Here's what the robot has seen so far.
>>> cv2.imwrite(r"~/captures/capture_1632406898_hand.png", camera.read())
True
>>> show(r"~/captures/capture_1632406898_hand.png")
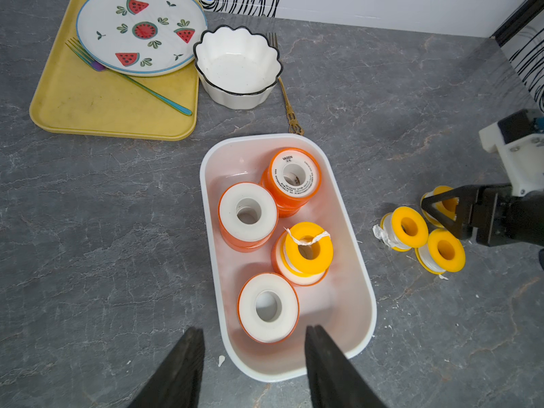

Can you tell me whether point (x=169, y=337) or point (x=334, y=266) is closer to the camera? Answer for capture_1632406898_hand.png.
point (x=169, y=337)
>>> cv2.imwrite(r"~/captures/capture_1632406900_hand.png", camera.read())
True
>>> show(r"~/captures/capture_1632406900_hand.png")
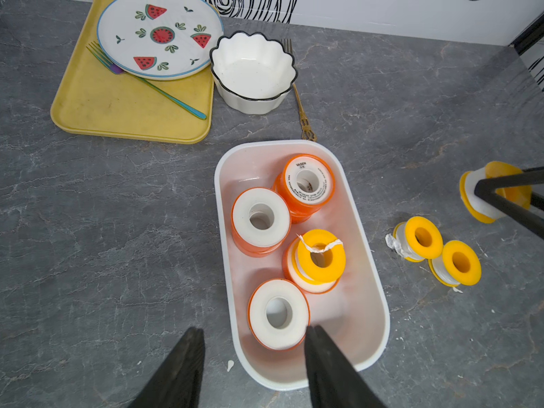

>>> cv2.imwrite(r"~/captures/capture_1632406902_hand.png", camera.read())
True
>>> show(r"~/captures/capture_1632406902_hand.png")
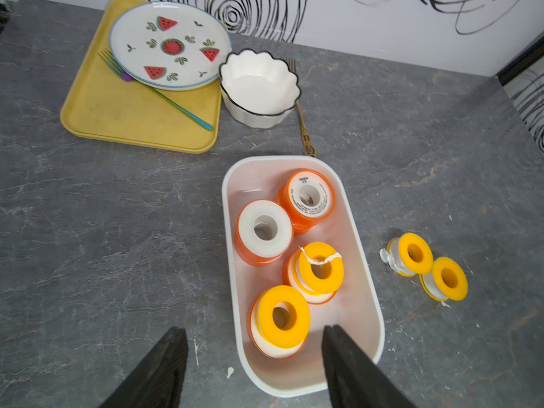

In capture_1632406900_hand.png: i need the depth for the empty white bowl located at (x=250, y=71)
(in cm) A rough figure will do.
41
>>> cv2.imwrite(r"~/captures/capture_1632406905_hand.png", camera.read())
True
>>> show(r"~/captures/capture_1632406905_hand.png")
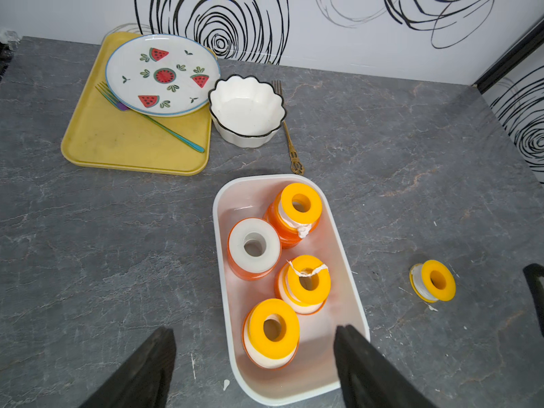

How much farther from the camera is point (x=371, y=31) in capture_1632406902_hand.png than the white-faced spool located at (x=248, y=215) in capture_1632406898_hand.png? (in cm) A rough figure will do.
26
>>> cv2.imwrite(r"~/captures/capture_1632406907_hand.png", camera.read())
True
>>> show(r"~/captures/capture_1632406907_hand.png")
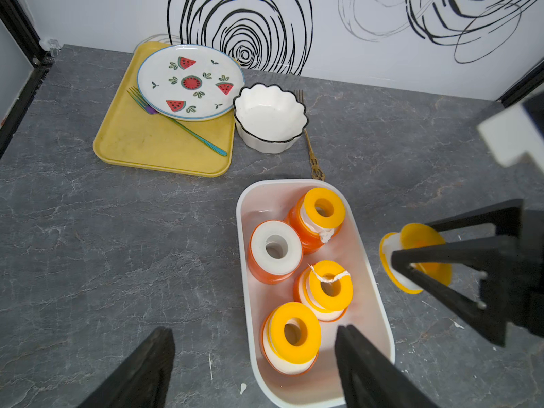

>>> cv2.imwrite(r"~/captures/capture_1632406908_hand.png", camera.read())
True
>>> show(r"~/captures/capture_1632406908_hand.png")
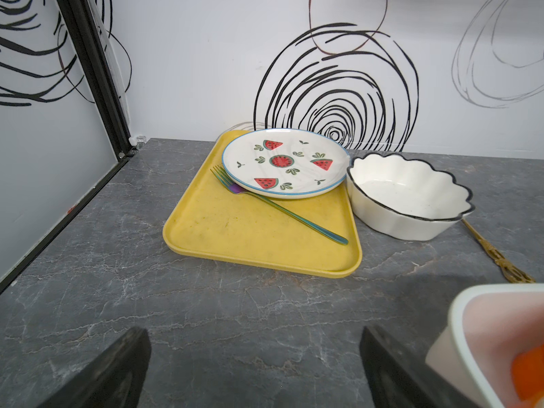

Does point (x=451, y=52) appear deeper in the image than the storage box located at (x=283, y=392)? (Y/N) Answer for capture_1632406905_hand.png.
Y
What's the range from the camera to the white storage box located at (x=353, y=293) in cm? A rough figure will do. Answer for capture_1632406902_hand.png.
30
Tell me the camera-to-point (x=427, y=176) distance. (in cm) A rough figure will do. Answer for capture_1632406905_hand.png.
51
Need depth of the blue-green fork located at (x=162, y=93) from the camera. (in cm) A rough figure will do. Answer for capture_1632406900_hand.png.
35
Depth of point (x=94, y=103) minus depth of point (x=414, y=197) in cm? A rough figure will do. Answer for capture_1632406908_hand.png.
6
